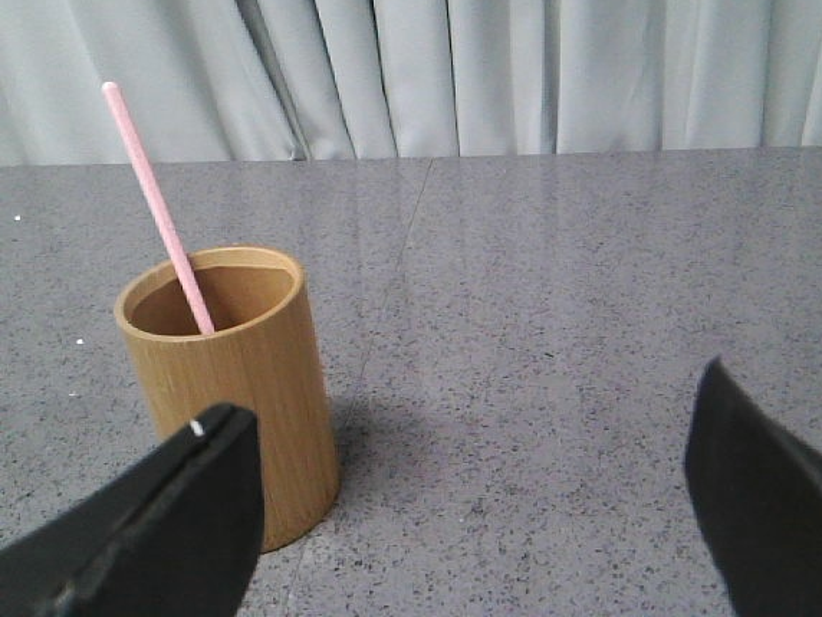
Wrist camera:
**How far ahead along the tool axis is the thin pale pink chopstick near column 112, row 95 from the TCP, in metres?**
approximately 0.238 metres

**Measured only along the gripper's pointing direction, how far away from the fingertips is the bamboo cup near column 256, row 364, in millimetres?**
approximately 169 millimetres

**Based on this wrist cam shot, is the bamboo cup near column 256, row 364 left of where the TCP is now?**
yes

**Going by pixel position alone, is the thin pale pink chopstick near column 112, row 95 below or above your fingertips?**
above

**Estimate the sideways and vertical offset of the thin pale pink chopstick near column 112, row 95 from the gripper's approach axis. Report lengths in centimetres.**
16.4 centimetres to the left / 2.4 centimetres up

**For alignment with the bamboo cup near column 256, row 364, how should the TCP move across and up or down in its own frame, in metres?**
0.089 metres to the left / 0.079 metres down

